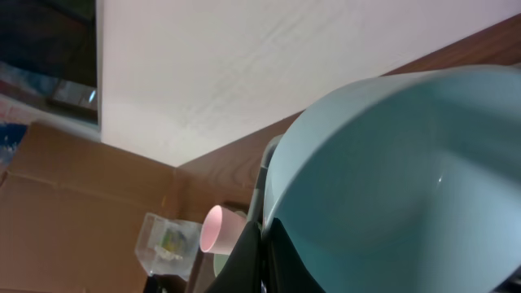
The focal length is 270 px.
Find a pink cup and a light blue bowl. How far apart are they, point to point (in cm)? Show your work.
Pink cup: pixel (223, 225), depth ≈ 41.5 cm
Light blue bowl: pixel (393, 196), depth ≈ 15.2 cm
Gap in the image plane ≈ 16.4 cm
Depth gap = 41.5 − 15.2 = 26.3 cm
Total distance = √(gap in the image plane² + depth gap²) = √(16.4² + 26.3²) = 31.0 cm
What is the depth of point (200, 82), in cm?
49.9
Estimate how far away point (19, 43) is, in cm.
110.5
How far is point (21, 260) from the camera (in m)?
0.988
